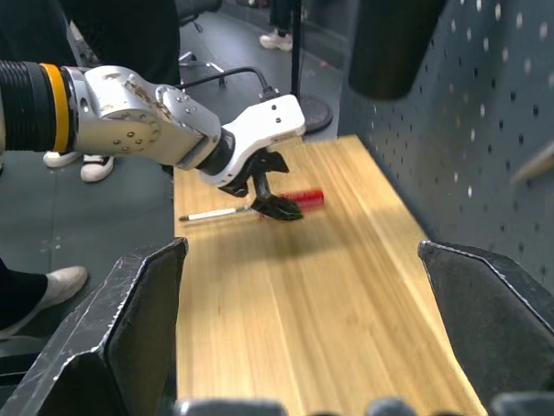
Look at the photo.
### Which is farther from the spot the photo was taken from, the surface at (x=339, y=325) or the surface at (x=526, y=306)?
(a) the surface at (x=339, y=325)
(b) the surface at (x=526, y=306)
a

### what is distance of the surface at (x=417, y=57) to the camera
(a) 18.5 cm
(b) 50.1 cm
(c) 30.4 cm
c

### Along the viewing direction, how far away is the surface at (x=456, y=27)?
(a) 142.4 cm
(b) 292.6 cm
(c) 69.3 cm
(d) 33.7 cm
d

